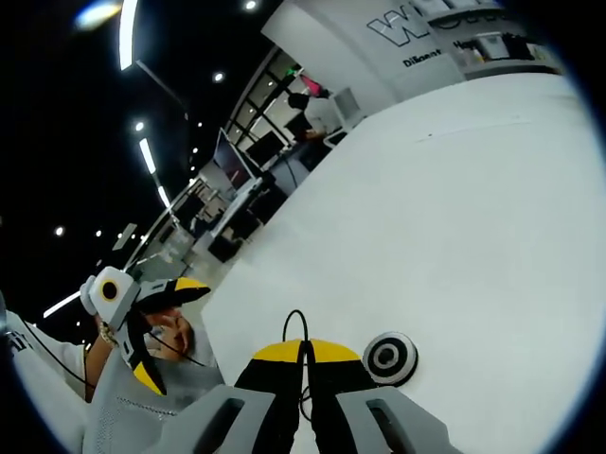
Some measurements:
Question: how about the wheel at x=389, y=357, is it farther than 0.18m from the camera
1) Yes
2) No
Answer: 2

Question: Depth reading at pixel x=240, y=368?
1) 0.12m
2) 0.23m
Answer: 2

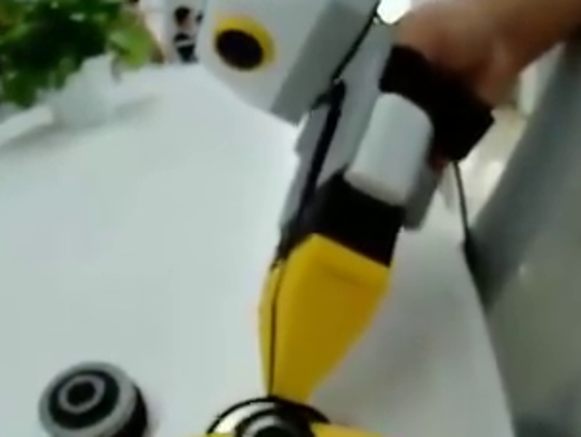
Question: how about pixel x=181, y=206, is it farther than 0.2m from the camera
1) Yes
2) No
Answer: 1

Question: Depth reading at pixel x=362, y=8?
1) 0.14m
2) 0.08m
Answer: 1

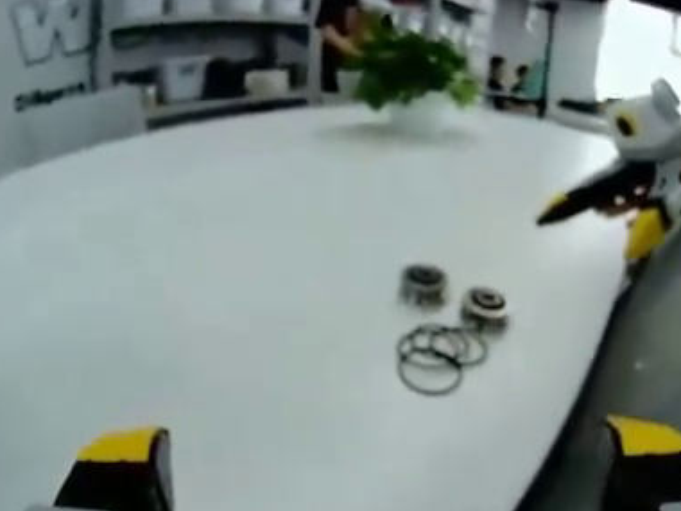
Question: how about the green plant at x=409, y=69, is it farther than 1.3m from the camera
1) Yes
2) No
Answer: 2

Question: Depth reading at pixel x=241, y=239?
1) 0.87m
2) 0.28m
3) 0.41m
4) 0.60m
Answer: 3

